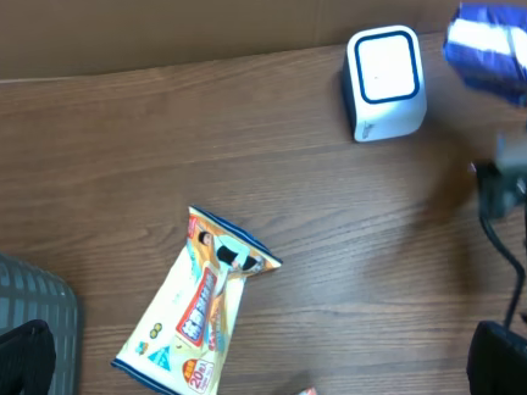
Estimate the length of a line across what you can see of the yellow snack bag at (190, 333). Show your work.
Actual size ≈ 21.0 cm
Opposite edges: (161, 392), (242, 231)
Size in the image = sqrt((242 - 161)^2 + (392 - 231)^2) = 180 px
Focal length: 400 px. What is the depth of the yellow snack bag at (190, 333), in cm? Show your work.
Distance = focal length * actual size / size in the image = 400 * 21.0 / 180 = 46.7 cm
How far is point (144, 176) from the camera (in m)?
0.566
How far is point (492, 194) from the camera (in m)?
0.281
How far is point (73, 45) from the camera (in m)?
0.590
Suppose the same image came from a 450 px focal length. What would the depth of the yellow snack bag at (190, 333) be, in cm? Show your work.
Distance = focal length * actual size / size in the image = 450 * 21.0 / 180 = 52.5 cm
